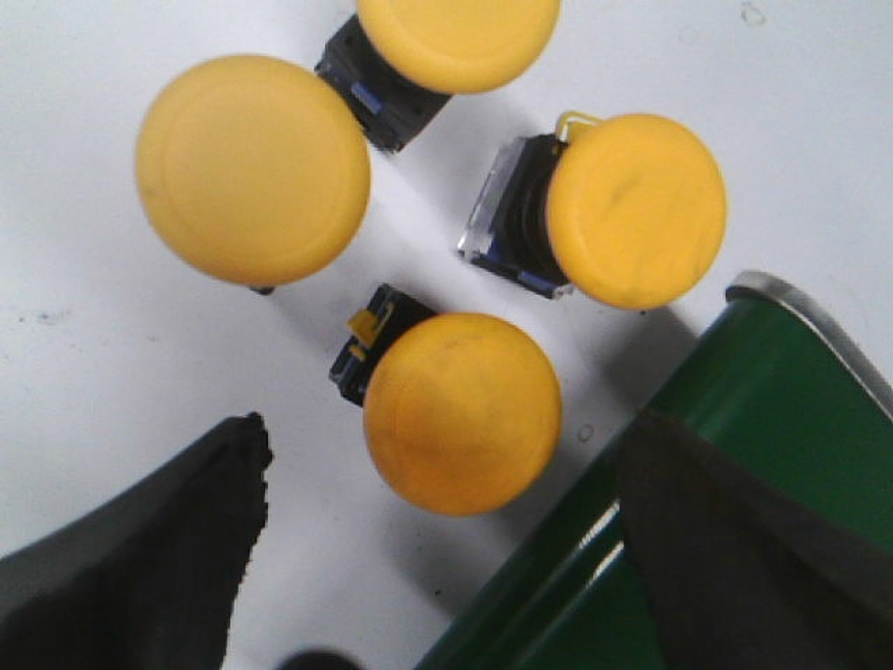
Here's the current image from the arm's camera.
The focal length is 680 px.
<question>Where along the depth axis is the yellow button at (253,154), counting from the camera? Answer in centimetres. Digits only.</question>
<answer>11</answer>
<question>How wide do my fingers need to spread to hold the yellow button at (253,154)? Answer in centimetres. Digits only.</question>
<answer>4</answer>
